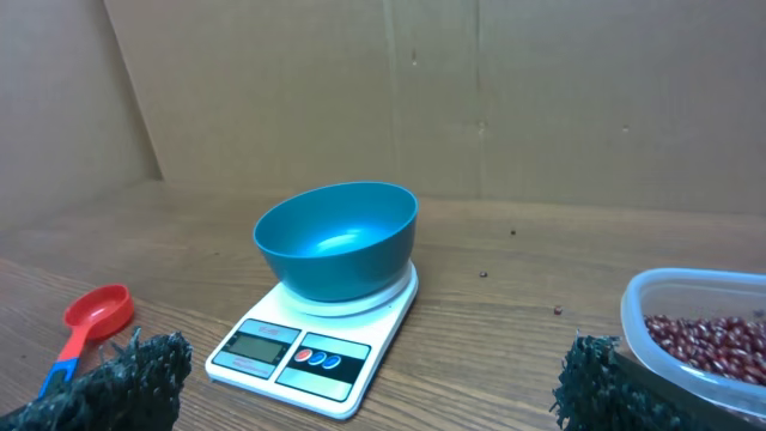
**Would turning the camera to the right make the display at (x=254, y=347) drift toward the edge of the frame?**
yes

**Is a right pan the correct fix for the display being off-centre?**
no

